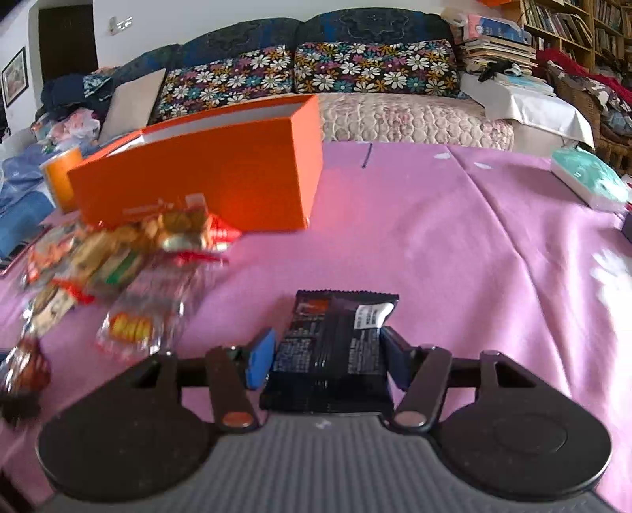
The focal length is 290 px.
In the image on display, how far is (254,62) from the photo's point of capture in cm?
116.7

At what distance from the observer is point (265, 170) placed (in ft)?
0.75

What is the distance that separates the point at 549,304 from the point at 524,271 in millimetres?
39

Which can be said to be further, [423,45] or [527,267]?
[423,45]

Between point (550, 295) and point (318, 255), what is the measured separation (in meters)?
0.19

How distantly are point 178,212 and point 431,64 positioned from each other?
133.0cm

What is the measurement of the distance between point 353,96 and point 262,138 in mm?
961

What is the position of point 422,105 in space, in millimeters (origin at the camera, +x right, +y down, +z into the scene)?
(307, -500, 809)

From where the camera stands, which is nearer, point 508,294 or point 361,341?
point 361,341

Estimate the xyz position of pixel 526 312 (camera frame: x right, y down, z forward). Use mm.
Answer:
(141, 35, 170)

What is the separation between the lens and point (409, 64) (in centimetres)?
106.1

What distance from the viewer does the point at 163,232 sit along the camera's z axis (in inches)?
7.41

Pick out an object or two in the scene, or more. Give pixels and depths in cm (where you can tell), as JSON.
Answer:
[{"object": "black snack packet", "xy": [336, 347], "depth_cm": 12.9}, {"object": "teal tissue pack", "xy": [585, 178]}]

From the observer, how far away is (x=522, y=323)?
16.3 cm

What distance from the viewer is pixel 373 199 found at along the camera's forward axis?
0.31 meters

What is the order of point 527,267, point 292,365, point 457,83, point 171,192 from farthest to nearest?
point 457,83 > point 171,192 > point 527,267 > point 292,365

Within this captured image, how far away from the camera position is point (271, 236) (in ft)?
0.87

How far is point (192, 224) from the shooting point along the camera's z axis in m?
0.18
